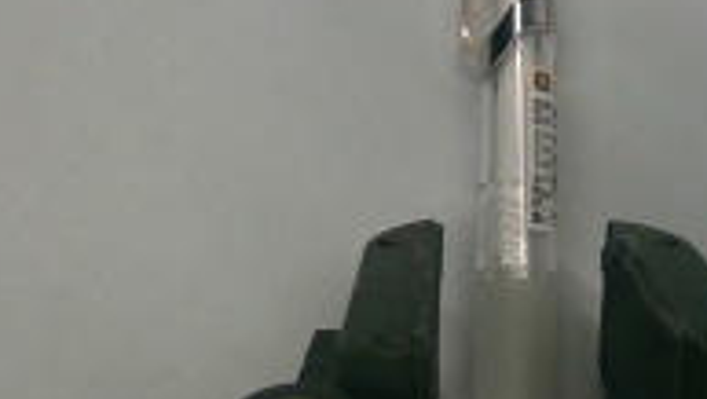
How distant is the pen at (518, 170) from pixel (694, 82)? Answer: The estimated distance from the pen at (518, 170) to pixel (694, 82) is 4.3cm.
At what distance from the camera does pixel (320, 71) appear? Answer: Pixel (320, 71) lies at roughly 13.3cm from the camera.
Tell me how far into the scene pixel (144, 75) sits, measured from the camera. Answer: In this image, the depth of pixel (144, 75) is roughly 13.9cm.
Compute the depth of the pen at (518, 170) in camera coordinates. Answer: The picture puts the pen at (518, 170) at a depth of 9.5cm.
